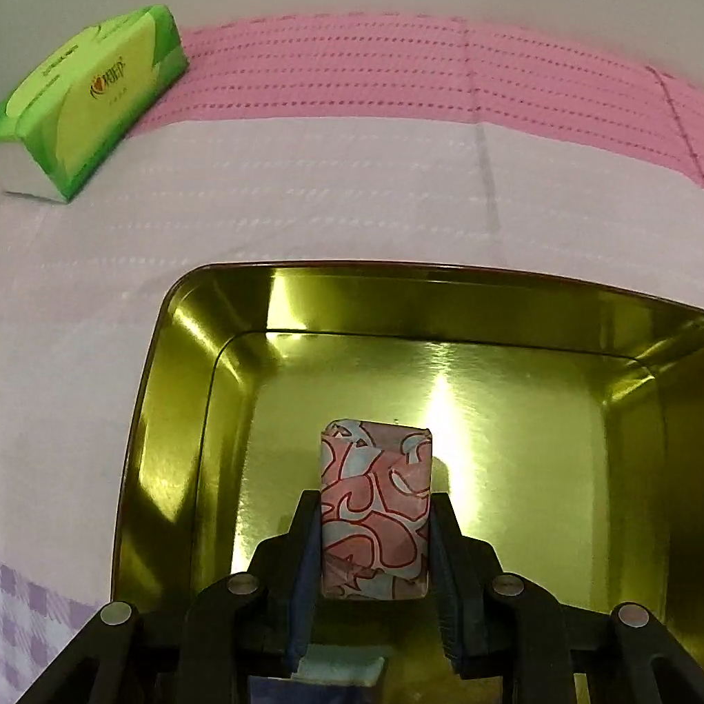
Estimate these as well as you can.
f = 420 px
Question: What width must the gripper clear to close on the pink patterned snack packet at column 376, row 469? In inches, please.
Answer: approx. 1.1in

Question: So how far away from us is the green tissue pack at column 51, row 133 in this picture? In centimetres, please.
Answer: approx. 14.5cm

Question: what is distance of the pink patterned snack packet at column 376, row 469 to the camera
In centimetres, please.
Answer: approx. 11.0cm

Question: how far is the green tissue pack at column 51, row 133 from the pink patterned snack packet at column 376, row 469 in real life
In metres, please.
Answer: approx. 0.236m

